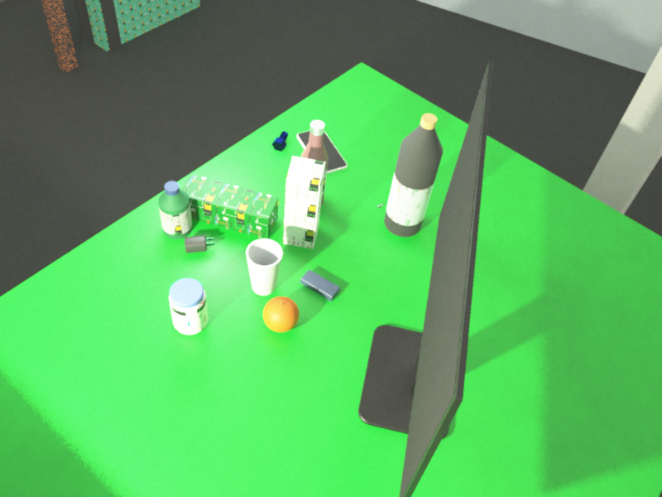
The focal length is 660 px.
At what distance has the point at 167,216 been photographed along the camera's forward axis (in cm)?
139.4

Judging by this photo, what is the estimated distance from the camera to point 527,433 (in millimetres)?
1232

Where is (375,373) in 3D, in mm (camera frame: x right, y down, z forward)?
(85, 241, 1272)

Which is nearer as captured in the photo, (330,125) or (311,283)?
(311,283)

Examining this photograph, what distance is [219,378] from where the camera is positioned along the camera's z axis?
1249mm

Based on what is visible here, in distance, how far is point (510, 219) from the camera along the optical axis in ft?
5.167

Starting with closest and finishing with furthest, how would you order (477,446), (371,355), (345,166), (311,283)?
(477,446) < (371,355) < (311,283) < (345,166)

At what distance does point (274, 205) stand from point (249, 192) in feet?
0.214

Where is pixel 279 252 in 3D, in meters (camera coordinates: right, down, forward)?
(-0.103, 0.007, 1.324)

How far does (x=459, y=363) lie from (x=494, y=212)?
0.933 metres

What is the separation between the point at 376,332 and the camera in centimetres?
133.1

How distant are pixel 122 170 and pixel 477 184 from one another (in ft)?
6.776

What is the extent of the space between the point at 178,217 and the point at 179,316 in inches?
9.66

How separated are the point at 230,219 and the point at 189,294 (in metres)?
0.266

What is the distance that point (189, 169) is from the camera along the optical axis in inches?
106.04

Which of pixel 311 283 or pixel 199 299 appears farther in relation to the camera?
pixel 311 283

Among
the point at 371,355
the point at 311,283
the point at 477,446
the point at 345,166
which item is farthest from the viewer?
the point at 345,166

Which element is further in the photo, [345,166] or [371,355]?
[345,166]

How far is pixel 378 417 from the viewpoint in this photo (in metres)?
1.216

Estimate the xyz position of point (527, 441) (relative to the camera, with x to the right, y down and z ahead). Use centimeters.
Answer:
(36.3, 35.7, 122.2)

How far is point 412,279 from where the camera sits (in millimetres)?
1436

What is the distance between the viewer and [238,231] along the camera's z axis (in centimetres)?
147.6

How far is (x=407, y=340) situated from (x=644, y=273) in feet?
1.968
